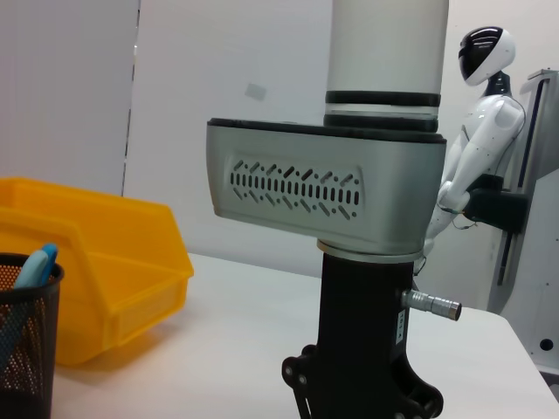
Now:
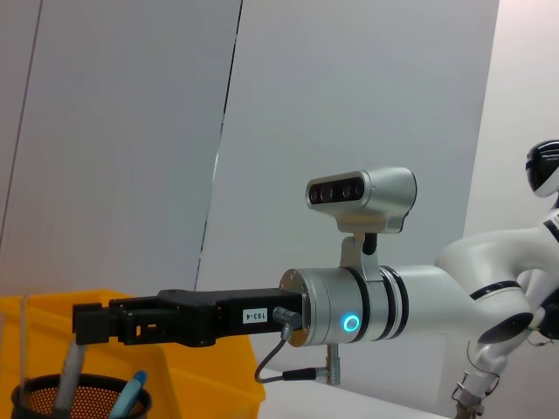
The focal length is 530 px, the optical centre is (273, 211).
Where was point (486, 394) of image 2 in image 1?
[415, 274]
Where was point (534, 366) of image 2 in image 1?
[459, 247]
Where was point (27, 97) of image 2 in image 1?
out of view
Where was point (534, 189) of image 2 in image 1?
[466, 78]
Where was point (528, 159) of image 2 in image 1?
[461, 47]
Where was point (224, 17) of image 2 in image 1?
out of view
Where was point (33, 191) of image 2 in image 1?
out of view
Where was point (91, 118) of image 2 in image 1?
out of view
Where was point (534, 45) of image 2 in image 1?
out of view
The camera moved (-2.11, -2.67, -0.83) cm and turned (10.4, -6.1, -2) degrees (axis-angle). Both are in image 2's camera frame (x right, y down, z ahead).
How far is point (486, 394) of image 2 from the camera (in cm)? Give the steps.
In image 1: (415, 274)
Lens distortion: small
Corrected for the turn = (415, 274) rotated by (-10.4, 6.1, 2) degrees = (481, 386)
Shift in y = 386 - 394 = -8 px, too small to triangulate
Estimated depth ≈ 177.4 cm
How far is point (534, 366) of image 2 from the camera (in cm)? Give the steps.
In image 1: (459, 247)
Lens distortion: small
Corrected for the turn = (459, 247) rotated by (-10.4, 6.1, 2) degrees = (529, 358)
Shift in y = 358 - 366 = -8 px, too small to triangulate
Estimated depth ≈ 208.3 cm
